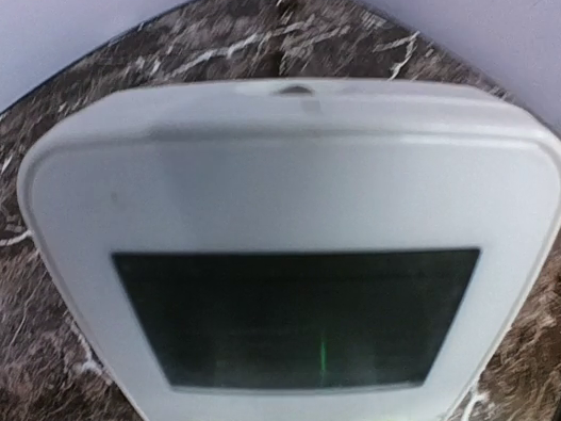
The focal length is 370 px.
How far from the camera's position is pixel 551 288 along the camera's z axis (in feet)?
1.057

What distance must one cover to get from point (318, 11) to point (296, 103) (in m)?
0.587

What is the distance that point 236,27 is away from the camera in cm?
48.2

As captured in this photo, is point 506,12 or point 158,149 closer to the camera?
point 158,149

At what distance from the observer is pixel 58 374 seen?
9.49 inches

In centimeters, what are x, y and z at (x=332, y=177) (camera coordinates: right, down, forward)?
(0.5, -0.3, 3.4)

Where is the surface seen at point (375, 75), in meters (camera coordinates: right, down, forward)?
(0.126, -0.181, 0.456)

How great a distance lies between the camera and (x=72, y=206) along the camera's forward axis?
36 mm

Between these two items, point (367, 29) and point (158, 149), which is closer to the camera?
point (158, 149)

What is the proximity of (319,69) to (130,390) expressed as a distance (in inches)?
17.90

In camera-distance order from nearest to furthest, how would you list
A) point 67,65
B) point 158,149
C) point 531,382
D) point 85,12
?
point 158,149, point 531,382, point 85,12, point 67,65

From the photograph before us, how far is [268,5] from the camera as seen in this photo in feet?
1.716

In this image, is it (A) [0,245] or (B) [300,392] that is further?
(A) [0,245]

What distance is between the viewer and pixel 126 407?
0.238m

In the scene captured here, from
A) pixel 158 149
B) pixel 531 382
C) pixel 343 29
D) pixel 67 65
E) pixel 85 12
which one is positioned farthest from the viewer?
pixel 343 29

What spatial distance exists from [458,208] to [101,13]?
1.828 feet

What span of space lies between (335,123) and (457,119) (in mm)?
12

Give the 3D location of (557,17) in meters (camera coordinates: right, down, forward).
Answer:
(0.428, -0.304, 0.398)

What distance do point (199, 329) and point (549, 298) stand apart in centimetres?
41.5

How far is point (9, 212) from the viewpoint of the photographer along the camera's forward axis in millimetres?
306

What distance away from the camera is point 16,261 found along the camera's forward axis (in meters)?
0.283

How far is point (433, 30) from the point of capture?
57.3 cm

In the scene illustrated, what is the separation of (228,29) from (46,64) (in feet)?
0.870
